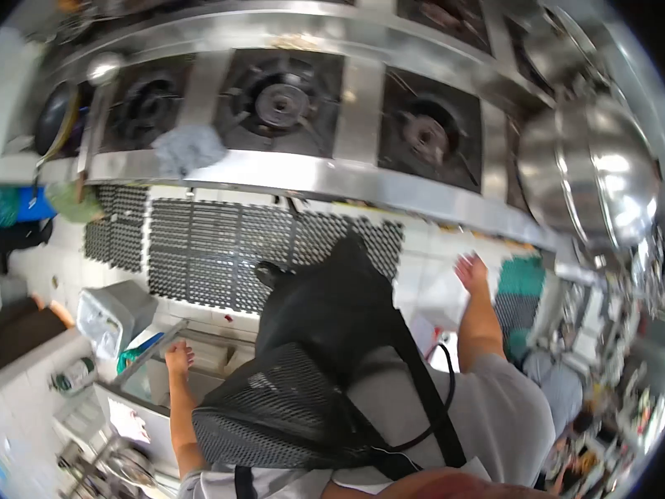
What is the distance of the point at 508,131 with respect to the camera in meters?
0.55

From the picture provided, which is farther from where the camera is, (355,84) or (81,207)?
(81,207)

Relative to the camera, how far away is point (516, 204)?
1.903ft

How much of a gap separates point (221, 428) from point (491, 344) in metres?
0.45

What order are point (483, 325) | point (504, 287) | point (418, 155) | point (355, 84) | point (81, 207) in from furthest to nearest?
point (504, 287)
point (81, 207)
point (418, 155)
point (355, 84)
point (483, 325)

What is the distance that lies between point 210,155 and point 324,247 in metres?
0.92

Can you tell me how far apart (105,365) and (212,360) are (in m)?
1.11

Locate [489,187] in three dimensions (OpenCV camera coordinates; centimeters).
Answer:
(41.3, -16.6, 56.5)

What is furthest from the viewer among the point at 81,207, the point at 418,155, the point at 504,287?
the point at 504,287

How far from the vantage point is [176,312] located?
4.218 feet

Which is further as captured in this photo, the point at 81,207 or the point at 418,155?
the point at 81,207

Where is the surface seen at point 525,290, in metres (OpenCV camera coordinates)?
(1.508, 0.296, 1.546)

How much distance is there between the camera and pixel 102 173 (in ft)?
1.68

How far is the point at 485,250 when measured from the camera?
136.9cm

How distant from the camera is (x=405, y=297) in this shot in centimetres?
138.2

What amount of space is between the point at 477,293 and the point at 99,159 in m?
1.09

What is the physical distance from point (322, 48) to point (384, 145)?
0.30 metres

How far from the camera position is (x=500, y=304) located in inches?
60.14

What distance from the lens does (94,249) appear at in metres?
1.11

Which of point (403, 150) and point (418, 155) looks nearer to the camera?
point (403, 150)

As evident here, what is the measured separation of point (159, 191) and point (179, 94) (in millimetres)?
883

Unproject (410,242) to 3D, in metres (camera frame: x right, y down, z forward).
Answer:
(0.436, -0.039, 1.384)

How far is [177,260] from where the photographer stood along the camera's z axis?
124.2 centimetres
